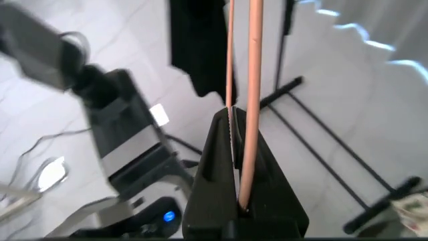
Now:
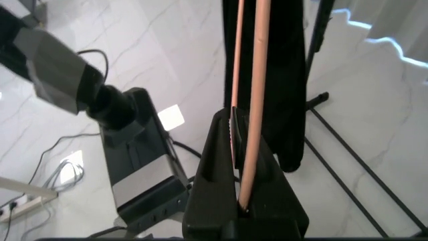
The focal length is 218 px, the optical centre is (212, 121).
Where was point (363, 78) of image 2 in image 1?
[333, 61]
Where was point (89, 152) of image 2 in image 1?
[72, 150]
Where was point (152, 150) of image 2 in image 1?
[136, 123]
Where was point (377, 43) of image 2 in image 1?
[344, 29]
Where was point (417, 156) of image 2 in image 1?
[383, 128]
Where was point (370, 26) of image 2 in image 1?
[337, 13]
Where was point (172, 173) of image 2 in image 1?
[157, 141]
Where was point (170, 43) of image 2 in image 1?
[148, 38]
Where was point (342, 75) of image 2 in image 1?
[314, 60]
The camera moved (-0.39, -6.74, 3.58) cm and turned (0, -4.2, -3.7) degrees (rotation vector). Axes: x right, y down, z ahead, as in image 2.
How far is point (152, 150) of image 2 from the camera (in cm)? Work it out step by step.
Same point in image 1: (136, 123)
Lens distortion: small
With the camera's turn undone = (136, 123) rotated by (0, 4.2, 3.7) degrees = (154, 119)
Shift in y = 119 - 150 = -31 px
Pixels from centre = 119 - 121 = -2 px
Depth = (focal length * move down - pixels from centre * move ahead) / shift = (218 * (-6.74) - (-2) * 3.58) / (-31) = (-1469.32 - (-7.16)) / (-31) = -1462.16 / (-31) = 47.2 cm
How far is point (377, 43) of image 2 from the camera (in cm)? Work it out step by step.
Same point in image 1: (344, 29)
Lens distortion: small
With the camera's turn undone = (344, 29) rotated by (0, 4.2, 3.7) degrees = (373, 34)
Shift in y = 34 - 43 = -9 px, too small to triangulate
Depth by eye ~ 130.7 cm
